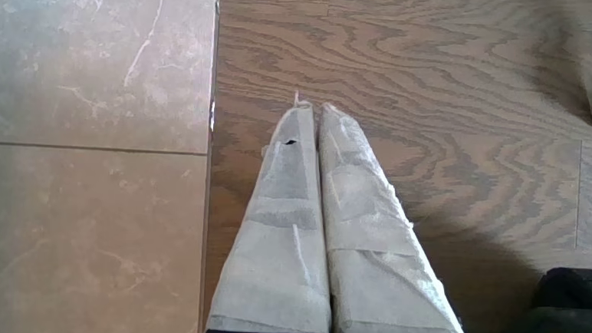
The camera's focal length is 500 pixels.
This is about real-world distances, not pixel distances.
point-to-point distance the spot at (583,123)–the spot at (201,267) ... 0.480 m
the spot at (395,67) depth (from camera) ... 0.584 m
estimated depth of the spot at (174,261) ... 0.573 m
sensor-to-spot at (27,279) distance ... 0.567 m
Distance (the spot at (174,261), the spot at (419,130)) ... 0.325 m
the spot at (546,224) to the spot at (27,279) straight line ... 0.615 m
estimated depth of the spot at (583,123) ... 0.597 m
